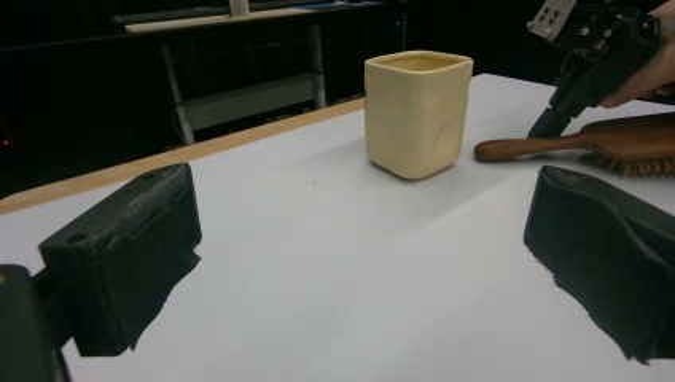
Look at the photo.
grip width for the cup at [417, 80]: 3.9 in.
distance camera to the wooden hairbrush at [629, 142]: 12.9 in.
